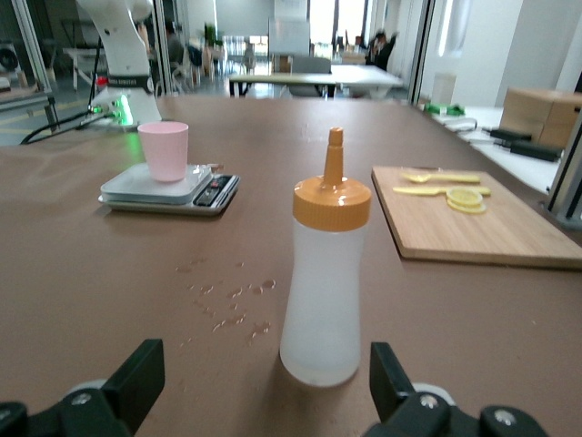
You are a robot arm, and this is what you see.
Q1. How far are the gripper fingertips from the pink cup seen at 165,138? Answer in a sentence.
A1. The gap between the jaw tips and the pink cup seen at 165,138 is about 44.6 centimeters.

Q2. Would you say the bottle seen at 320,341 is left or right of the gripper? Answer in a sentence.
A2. The side of the gripper that the bottle seen at 320,341 is on is the right.

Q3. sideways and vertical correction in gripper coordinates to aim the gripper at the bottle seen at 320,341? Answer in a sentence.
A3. The in-plane displacement from the gripper axis to the bottle seen at 320,341 amounts to 3.2 centimeters to the right and 4.4 centimeters down.

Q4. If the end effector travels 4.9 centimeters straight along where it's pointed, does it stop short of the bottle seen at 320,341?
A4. Yes.

